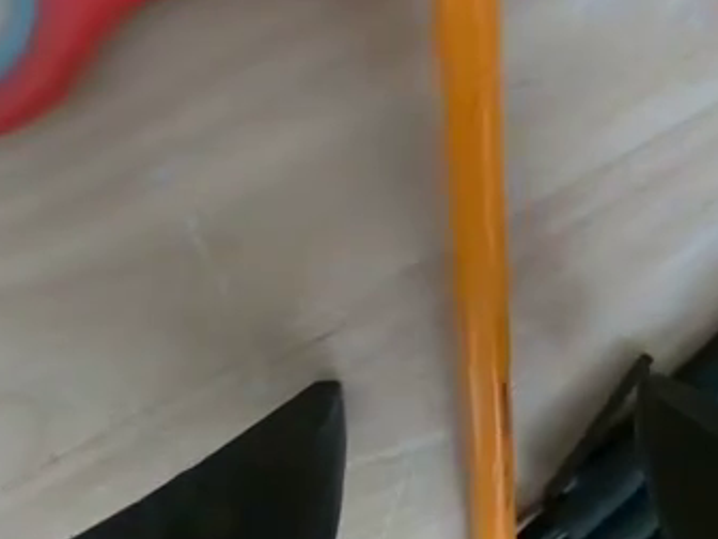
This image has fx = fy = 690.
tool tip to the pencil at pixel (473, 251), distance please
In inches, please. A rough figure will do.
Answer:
Around 1 in to the pencil at pixel (473, 251).
